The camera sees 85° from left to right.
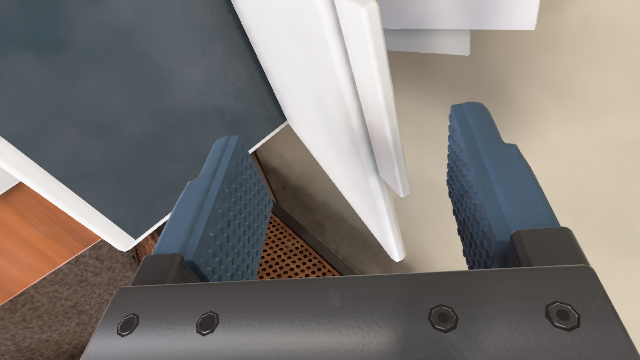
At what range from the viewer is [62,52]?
262mm

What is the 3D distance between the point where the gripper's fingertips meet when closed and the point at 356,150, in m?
0.060

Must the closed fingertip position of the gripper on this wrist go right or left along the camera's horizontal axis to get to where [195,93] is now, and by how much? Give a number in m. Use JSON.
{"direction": "left", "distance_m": 0.132}

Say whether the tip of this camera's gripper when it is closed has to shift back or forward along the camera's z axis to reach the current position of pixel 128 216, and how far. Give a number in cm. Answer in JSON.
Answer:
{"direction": "forward", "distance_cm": 22.1}

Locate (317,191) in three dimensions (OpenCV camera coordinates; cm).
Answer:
(-0.8, 3.8, 117.1)

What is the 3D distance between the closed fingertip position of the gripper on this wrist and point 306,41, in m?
0.070

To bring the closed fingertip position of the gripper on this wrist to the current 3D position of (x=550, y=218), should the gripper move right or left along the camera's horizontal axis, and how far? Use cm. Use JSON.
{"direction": "right", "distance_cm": 3.8}

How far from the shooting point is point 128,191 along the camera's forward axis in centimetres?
34.1

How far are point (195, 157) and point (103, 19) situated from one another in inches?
5.76

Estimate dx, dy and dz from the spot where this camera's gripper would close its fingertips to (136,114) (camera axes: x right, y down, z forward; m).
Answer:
(-0.175, -0.052, 0.184)

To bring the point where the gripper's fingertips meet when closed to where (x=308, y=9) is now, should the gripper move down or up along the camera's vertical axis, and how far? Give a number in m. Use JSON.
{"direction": "up", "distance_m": 0.060}

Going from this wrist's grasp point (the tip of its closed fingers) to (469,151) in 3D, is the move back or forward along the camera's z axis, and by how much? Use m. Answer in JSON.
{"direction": "back", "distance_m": 0.037}

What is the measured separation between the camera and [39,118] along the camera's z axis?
0.271 m

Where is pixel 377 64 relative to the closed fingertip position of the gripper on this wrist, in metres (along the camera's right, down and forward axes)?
(0.010, -0.034, -0.006)

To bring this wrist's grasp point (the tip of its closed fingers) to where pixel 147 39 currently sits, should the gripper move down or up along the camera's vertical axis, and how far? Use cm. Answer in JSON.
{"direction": "up", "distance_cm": 11.1}

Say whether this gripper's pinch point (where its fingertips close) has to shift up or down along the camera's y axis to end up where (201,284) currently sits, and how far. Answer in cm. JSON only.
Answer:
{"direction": "down", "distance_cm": 2.9}

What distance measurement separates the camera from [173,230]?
9.7cm

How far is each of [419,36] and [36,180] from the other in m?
0.347

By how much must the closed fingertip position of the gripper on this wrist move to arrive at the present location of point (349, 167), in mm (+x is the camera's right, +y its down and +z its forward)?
(9, -1, 100)
